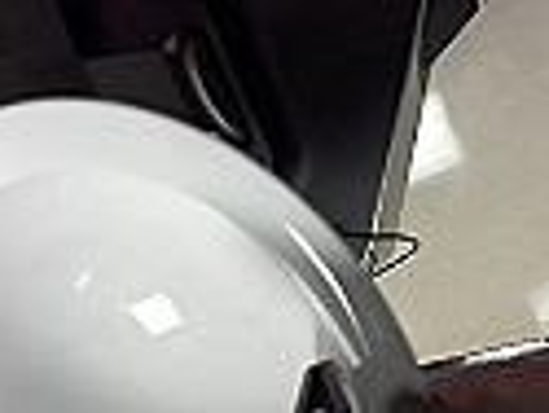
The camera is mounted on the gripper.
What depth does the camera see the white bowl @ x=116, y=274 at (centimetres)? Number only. 14.6
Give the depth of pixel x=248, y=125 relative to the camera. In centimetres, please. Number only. 38.4
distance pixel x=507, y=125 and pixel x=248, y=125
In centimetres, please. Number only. 46.5
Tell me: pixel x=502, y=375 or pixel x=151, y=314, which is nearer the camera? pixel x=151, y=314
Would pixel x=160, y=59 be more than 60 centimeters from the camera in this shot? nope
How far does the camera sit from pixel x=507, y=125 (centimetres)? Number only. 61.9
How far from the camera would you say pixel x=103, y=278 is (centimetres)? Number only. 14.7
